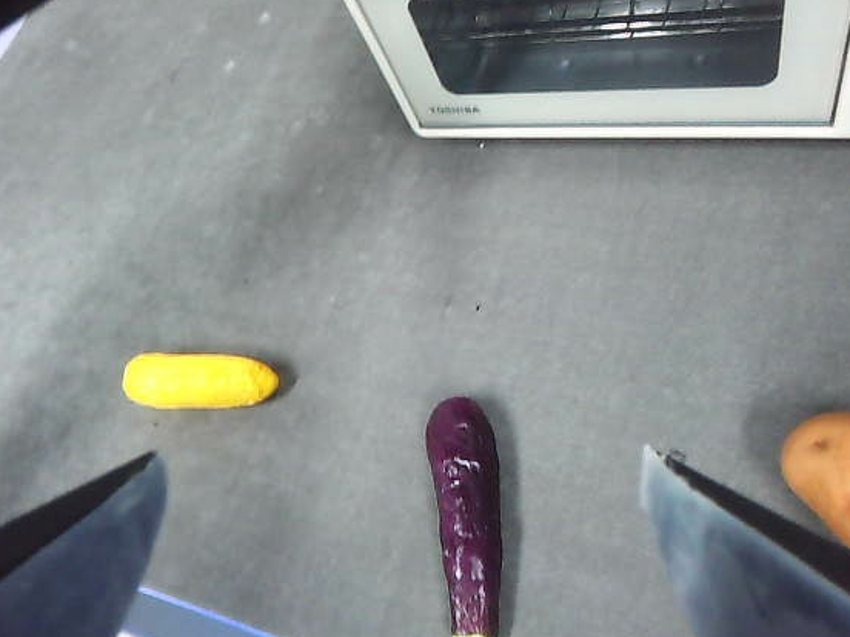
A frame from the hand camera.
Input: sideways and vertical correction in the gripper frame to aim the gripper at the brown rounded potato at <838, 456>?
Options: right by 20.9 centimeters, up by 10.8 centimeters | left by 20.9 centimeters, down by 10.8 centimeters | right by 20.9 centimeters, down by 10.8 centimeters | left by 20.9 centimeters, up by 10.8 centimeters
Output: right by 20.9 centimeters, down by 10.8 centimeters
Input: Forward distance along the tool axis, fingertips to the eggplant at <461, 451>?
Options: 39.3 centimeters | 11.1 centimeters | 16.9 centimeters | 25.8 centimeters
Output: 25.8 centimeters
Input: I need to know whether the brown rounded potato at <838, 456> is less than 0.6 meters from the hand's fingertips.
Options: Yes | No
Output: Yes
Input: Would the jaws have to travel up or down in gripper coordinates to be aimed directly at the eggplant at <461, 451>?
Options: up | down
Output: down
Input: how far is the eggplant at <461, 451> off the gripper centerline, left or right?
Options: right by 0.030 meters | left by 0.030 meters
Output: right by 0.030 meters
